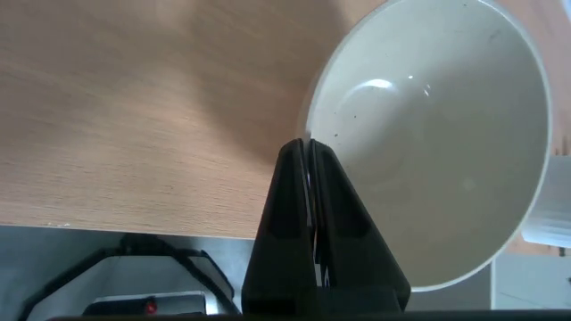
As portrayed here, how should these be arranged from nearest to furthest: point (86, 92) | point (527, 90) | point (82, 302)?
point (86, 92) → point (527, 90) → point (82, 302)

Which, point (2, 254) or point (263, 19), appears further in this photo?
point (2, 254)

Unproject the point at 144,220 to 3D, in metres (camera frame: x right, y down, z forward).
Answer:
(-0.064, 0.026, 0.131)

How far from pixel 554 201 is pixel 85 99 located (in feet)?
1.996

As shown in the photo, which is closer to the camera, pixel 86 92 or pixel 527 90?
pixel 86 92

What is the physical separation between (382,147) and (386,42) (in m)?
0.068

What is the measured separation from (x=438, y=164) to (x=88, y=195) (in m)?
0.198

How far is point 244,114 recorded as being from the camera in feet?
0.544

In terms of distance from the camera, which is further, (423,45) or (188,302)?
(188,302)

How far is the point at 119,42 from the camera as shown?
127 mm

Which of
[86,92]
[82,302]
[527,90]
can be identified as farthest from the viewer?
[82,302]

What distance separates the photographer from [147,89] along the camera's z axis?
0.134m

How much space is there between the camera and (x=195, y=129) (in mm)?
148

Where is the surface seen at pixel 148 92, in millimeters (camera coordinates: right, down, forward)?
(-63, -33, 134)

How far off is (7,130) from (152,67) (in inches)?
2.35

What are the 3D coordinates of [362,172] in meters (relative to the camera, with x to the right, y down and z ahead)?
(0.052, 0.006, 0.192)

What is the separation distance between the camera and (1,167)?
0.336 feet

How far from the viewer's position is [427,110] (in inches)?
7.47

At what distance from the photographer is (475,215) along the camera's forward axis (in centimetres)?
17.7

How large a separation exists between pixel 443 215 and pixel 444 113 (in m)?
0.066

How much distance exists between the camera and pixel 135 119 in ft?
0.427

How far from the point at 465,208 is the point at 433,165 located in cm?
3.3

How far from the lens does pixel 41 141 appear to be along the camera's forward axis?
0.109 m
